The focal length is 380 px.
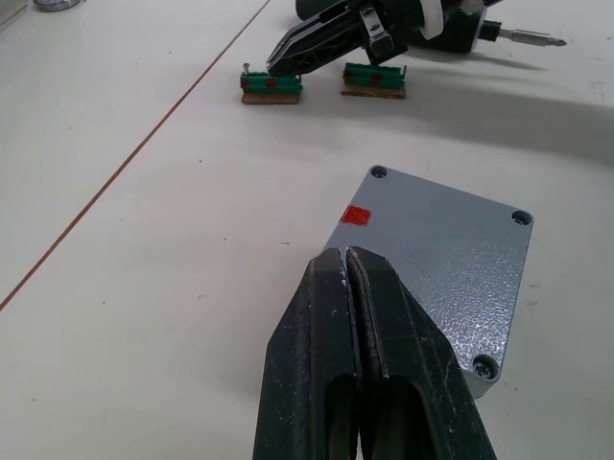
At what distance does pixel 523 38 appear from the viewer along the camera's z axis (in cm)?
31.4

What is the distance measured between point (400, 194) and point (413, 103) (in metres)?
0.155

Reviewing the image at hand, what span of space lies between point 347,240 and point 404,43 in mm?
169

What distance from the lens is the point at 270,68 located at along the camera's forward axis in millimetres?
275

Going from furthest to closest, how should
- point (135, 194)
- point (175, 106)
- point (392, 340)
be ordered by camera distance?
1. point (175, 106)
2. point (135, 194)
3. point (392, 340)

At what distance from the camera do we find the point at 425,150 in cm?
25.5

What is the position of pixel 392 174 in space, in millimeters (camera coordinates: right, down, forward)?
(38, -24, 168)

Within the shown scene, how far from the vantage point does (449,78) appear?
1.005 feet

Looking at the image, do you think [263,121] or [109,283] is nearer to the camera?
[109,283]

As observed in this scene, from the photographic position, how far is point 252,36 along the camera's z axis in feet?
1.165

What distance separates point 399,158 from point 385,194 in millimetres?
100

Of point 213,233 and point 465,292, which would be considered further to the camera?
point 213,233

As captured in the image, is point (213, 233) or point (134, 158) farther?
point (134, 158)

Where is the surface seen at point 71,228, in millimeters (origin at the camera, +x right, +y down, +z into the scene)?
(-143, -1, 226)

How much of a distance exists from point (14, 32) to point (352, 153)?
389 mm

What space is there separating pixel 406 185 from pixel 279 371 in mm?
122

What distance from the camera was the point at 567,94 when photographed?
292 mm

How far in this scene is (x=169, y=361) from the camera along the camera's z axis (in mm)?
178

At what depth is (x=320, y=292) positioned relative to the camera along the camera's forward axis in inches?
2.82

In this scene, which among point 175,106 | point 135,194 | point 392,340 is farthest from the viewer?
point 175,106

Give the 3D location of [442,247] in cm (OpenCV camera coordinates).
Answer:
(5.2, 0.7, 14.4)

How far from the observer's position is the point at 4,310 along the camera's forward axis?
0.196 metres

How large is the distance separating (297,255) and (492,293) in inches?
4.13
